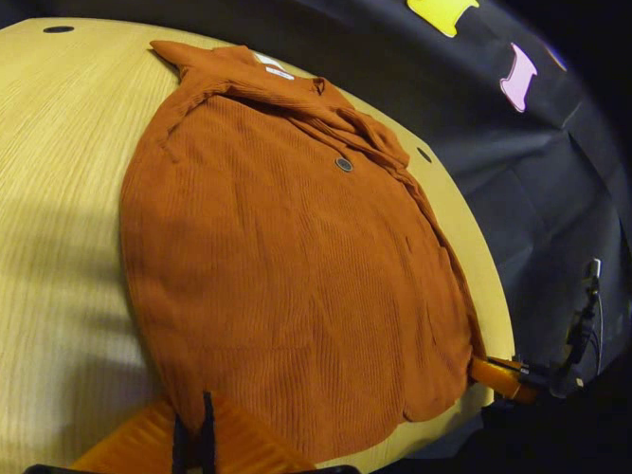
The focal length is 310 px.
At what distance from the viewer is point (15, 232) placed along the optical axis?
3.94 inches

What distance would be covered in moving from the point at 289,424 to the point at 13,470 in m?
0.15

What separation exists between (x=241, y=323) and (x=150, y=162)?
0.444ft

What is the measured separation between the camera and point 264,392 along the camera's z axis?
0.14m

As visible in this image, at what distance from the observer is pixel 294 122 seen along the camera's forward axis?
334 millimetres

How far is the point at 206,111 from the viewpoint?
254 mm

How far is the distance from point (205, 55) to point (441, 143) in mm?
753

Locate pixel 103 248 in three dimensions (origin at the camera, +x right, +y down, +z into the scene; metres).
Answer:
(-0.110, 0.005, 0.130)

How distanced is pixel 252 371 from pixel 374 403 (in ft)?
0.34

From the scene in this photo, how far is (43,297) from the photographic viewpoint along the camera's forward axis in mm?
96

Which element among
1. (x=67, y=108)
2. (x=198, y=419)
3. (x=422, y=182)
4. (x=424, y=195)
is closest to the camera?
(x=198, y=419)

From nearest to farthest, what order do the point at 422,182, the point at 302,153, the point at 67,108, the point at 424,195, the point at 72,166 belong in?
the point at 72,166
the point at 67,108
the point at 302,153
the point at 424,195
the point at 422,182

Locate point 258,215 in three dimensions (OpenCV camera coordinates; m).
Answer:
(-0.040, -0.017, 0.210)

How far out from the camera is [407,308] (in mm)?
264

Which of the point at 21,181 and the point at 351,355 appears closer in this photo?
the point at 21,181

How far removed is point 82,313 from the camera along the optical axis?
10.6cm

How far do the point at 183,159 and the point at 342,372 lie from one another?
202 millimetres

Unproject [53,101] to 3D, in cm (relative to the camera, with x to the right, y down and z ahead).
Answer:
(-20.1, -14.7, 16.3)

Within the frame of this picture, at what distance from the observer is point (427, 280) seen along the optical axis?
322 millimetres

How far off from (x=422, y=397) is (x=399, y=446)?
0.169 feet

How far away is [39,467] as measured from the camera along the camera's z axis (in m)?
0.03

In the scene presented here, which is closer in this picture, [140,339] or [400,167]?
[140,339]

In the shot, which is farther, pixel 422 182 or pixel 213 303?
pixel 422 182
